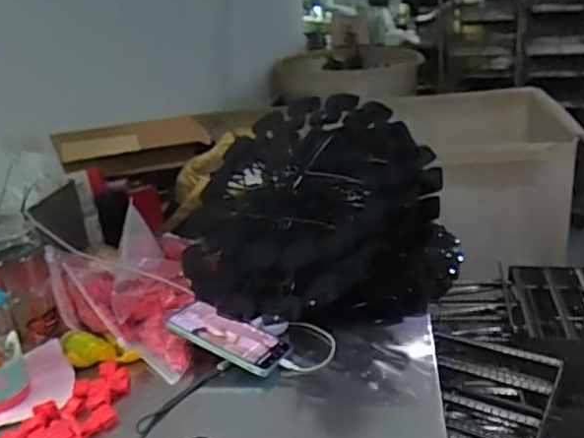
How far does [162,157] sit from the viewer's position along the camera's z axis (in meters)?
1.187

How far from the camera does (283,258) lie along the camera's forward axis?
0.871 meters

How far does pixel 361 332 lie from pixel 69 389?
15.55 inches

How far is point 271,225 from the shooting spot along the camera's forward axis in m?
0.916

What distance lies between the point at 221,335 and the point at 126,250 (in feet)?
0.719

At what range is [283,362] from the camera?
0.779m

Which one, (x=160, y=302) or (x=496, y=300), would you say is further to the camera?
(x=496, y=300)

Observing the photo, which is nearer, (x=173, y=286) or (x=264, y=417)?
(x=173, y=286)

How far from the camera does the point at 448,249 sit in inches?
40.47

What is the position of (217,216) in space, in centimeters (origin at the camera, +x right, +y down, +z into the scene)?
(-11.6, -0.5, 94.7)

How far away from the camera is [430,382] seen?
96.7 centimetres

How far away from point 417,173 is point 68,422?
590 millimetres

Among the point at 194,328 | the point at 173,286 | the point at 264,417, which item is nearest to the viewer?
the point at 194,328

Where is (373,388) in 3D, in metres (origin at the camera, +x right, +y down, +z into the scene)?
(0.124, 0.257, 0.914)

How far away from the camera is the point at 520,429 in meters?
0.881

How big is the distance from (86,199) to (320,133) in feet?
1.316

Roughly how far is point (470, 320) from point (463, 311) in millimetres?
28

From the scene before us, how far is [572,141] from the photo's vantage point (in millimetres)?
1485

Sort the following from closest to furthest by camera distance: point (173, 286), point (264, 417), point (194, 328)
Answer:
1. point (194, 328)
2. point (173, 286)
3. point (264, 417)

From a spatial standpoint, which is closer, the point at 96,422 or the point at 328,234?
the point at 96,422

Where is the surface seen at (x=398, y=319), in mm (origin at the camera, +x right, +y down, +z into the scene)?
(161, 152, 910)

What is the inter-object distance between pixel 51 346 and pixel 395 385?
497mm

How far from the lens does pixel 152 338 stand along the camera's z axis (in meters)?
0.829
